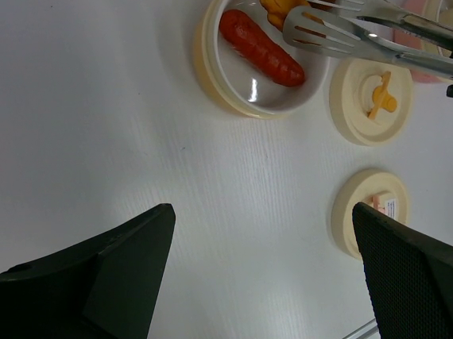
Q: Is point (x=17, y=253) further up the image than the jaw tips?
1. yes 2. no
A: 2
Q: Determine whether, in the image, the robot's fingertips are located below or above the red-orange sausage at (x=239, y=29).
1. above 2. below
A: 2
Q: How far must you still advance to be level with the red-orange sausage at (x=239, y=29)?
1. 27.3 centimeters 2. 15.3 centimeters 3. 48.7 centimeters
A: 2
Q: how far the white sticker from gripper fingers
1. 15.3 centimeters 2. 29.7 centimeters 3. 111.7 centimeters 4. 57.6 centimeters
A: 2
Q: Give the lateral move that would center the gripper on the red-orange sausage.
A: 1.7 centimeters left
